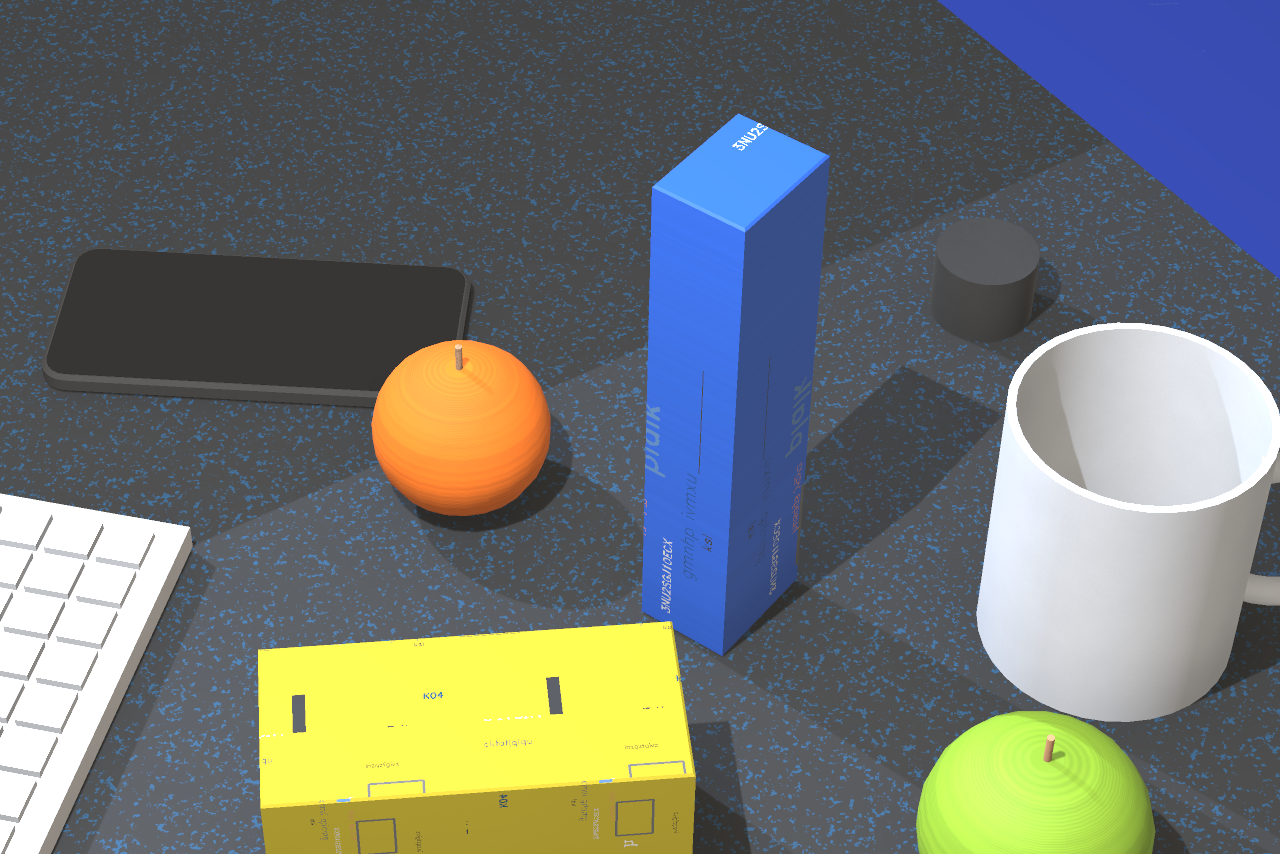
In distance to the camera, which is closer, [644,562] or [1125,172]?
[644,562]

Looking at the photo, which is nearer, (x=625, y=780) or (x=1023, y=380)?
(x=625, y=780)

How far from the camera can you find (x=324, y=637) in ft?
3.312

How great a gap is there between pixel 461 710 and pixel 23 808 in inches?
6.04

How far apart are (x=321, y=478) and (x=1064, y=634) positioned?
281 mm

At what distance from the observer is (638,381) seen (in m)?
1.105

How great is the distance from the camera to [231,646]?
1006mm

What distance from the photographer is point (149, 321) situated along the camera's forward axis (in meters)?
1.112

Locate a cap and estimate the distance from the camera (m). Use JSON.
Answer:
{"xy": [984, 279], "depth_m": 1.105}

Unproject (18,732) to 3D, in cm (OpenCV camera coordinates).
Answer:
(-20.4, 10.0, 95.5)

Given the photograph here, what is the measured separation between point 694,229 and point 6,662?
284 millimetres

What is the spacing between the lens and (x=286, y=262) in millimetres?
1138

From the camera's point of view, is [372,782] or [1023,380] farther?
[1023,380]

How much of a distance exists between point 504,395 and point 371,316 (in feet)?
0.382

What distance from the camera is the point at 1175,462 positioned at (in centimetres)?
101.3

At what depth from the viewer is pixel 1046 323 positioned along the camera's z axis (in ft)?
3.714

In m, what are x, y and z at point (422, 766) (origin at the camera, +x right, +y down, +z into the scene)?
(-0.066, 0.102, 0.877)

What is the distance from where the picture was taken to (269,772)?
2.867 ft
